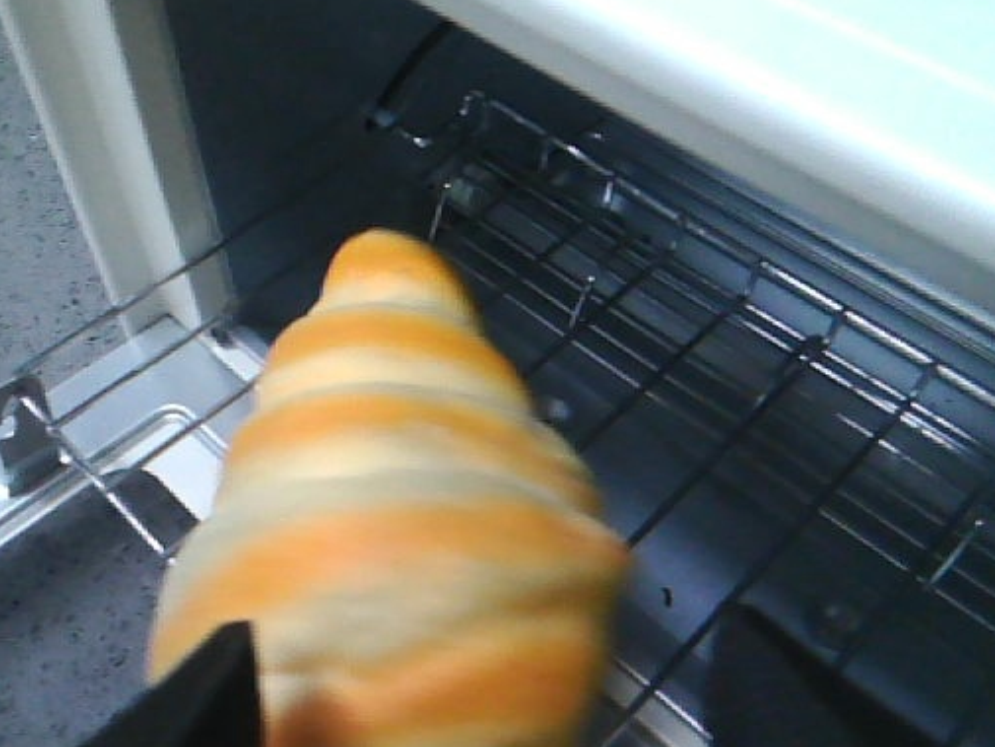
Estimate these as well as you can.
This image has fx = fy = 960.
Q: How far do the fingertips need to slide left or right to match up with the bread seen at column 416, row 558?
A: Left by 12 millimeters
Q: how far forward along the tool axis is the bread seen at column 416, row 558 relative to the finger tips
A) 70 millimeters
B) 34 millimeters
A: B) 34 millimeters
